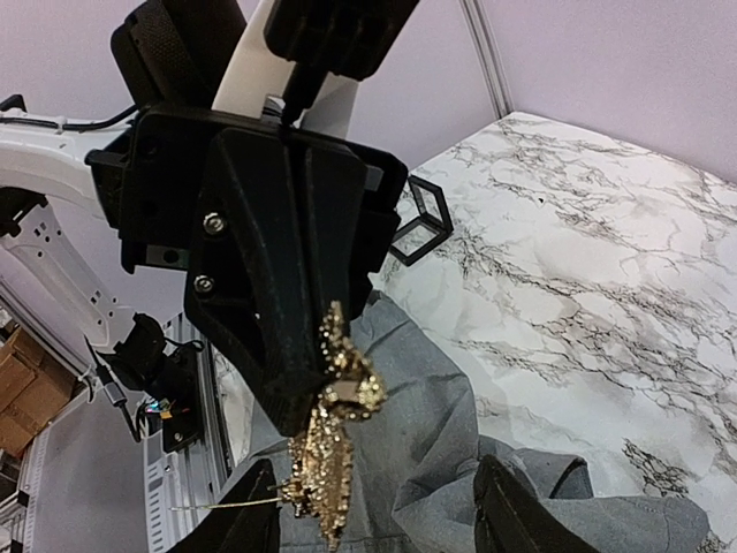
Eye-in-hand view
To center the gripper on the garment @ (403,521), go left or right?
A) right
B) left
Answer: A) right
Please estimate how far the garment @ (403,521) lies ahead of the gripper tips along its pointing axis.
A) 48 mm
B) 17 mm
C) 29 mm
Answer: A) 48 mm
